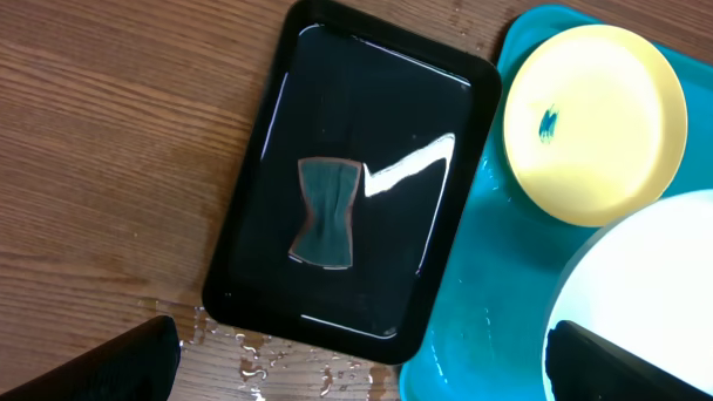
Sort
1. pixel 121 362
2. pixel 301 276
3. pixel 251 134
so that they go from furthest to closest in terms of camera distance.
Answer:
pixel 301 276 → pixel 251 134 → pixel 121 362

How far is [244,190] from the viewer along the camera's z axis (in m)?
0.330

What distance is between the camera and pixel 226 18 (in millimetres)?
327

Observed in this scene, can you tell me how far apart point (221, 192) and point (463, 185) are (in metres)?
0.214

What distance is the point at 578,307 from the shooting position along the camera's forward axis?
20.5cm

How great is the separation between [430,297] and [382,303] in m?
0.046

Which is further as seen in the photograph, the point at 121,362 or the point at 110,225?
the point at 110,225

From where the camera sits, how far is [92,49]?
12.49 inches

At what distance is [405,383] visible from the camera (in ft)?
1.166

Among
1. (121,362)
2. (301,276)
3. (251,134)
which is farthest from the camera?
(301,276)

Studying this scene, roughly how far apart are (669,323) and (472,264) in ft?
0.523

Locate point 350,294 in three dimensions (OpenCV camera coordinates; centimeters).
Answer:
(-0.6, 8.7, 35.1)

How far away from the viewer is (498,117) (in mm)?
353

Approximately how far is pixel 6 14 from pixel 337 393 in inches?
16.67

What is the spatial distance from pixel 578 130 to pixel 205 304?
0.372 metres

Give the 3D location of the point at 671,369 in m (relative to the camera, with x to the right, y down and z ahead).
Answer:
(0.199, 0.107, 0.233)

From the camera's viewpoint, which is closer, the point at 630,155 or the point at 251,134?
the point at 251,134

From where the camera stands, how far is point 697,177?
382mm

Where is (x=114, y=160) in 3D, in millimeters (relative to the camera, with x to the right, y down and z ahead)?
(-204, -34, 324)

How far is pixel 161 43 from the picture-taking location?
32.3 centimetres

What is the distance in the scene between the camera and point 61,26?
314mm

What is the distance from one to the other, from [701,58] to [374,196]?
363mm

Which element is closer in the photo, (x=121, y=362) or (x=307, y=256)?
(x=121, y=362)
